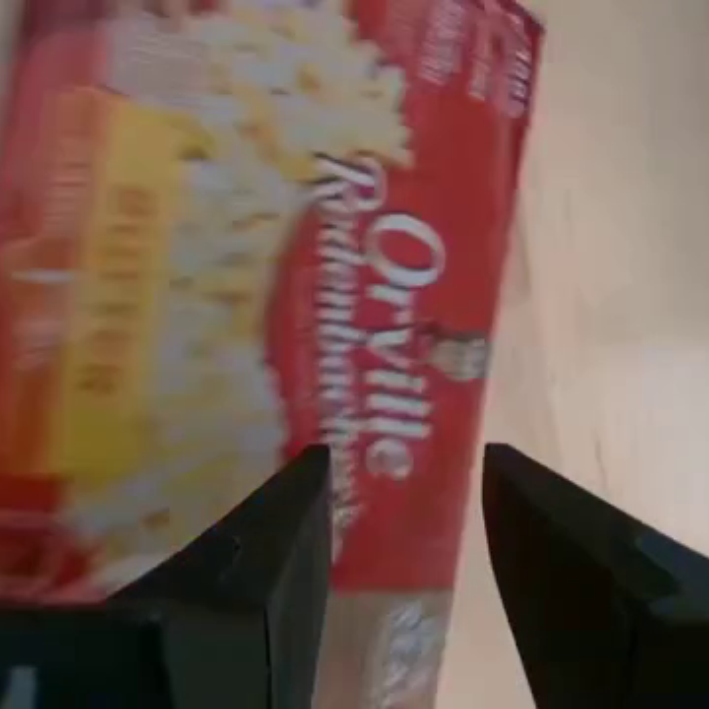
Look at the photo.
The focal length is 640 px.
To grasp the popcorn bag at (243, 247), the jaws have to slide left.
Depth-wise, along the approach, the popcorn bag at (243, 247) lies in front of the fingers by 1.7 cm.
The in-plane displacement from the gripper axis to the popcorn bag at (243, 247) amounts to 3.0 cm to the left and 3.4 cm up.
